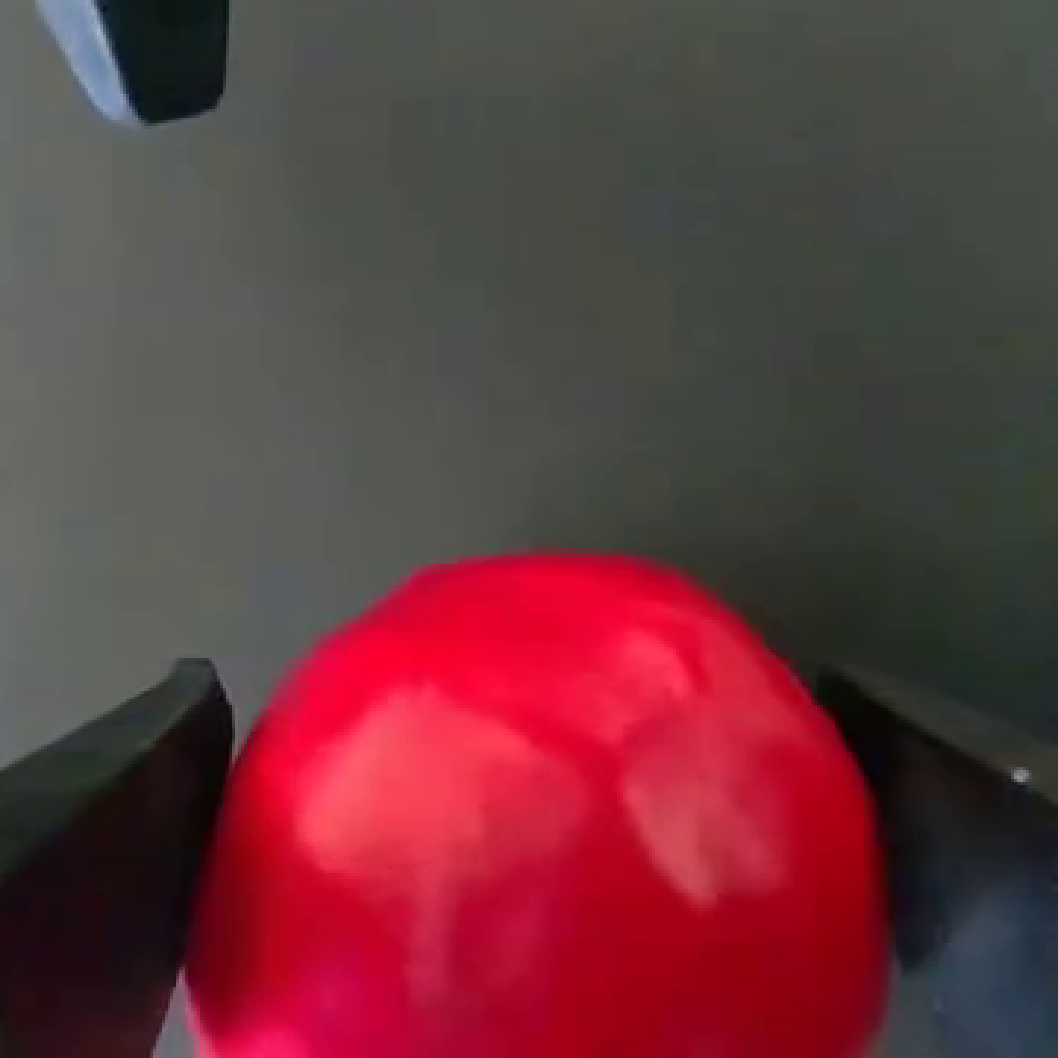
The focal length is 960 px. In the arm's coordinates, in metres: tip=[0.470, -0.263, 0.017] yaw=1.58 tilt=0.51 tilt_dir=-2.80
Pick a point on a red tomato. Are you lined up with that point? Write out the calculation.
Red tomato: at (542, 868)
Spot straight below the gripper: (531, 704)
Error right in the image ≈ 0.005 m
Error up in the image ≈ -0.011 m
Image right, in the arm's axes = (cos(yaw), sin(yaw)) = (cos(1.58), sin(1.58)) = (-0.009, 1.000)
Image up, in the arm's axes = (-sin(yaw), cos(yaw)) = (-1.000, -0.009)
Move = error right × image right + error up × image up = 0.005 × (-0.009, 1.000) + (-0.011) × (-1.000, -0.009) = (0.011, 0.005) m
New position = tip + move = (0.470, -0.263) + (0.011, 0.005) = (0.481, -0.258) m
Length of the move = √(0.011² + 0.005²) = 0.012 m
Lined up (within 0.02 m)? 0.012 < 0.02, so yes
